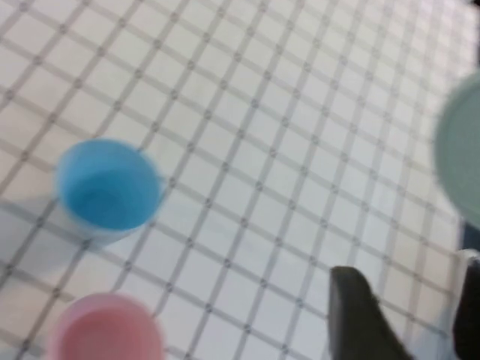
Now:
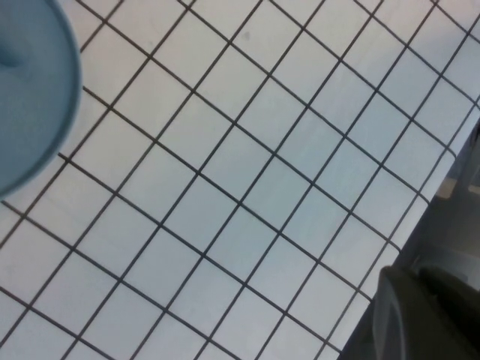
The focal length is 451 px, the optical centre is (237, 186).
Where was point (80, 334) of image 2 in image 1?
out of view
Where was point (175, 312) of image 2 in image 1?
out of view
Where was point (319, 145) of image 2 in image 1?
out of view
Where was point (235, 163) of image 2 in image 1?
out of view
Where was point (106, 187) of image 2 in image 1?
out of view
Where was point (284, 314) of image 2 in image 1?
out of view
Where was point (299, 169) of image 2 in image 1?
out of view
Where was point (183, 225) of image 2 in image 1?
out of view
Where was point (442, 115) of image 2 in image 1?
out of view
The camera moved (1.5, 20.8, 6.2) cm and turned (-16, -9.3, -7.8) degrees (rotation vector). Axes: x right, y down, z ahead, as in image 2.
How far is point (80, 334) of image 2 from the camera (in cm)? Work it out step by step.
In image 1: out of view, so can't triangulate
Depth ≈ 33.3 cm
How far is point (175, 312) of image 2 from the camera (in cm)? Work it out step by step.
In image 1: out of view, so can't triangulate
Depth ≈ 34.8 cm
